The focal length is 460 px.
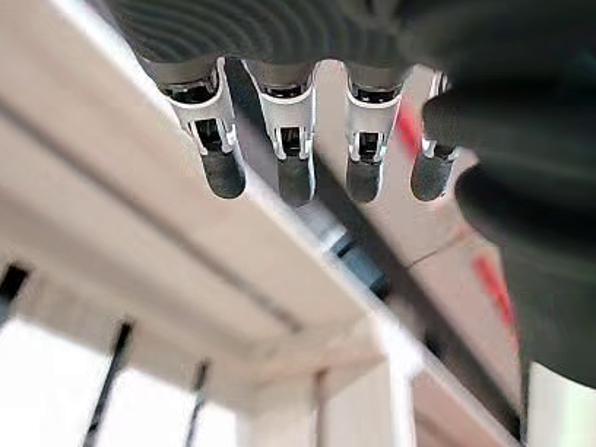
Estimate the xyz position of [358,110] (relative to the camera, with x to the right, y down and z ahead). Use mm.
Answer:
(20, -37, 158)

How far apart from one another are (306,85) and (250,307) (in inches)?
10.56

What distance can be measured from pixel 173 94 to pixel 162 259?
0.789ft

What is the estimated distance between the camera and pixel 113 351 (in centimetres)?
33.1

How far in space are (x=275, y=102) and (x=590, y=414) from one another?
4.80 inches

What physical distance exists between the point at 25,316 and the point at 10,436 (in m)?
0.072

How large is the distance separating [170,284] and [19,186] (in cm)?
11.9

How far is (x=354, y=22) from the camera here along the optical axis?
7.6cm

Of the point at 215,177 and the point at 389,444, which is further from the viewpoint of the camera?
the point at 389,444

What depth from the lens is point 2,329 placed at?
0.277 meters

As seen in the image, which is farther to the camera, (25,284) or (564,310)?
(25,284)

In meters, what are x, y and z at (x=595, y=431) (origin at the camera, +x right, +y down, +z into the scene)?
(0.056, 0.039, 0.078)

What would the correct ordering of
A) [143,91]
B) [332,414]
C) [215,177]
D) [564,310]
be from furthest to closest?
[332,414], [143,91], [215,177], [564,310]

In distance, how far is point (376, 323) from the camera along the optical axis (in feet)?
1.240

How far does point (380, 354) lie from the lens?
37.7cm

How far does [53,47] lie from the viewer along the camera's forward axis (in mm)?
238

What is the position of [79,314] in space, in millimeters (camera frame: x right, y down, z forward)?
(-150, 64, 321)

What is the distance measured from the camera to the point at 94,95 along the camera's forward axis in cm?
25.7

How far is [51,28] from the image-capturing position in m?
0.232

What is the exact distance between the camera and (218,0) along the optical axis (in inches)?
3.14

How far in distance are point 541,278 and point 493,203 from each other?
0.045 ft

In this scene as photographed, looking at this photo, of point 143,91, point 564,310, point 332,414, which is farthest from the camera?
point 332,414
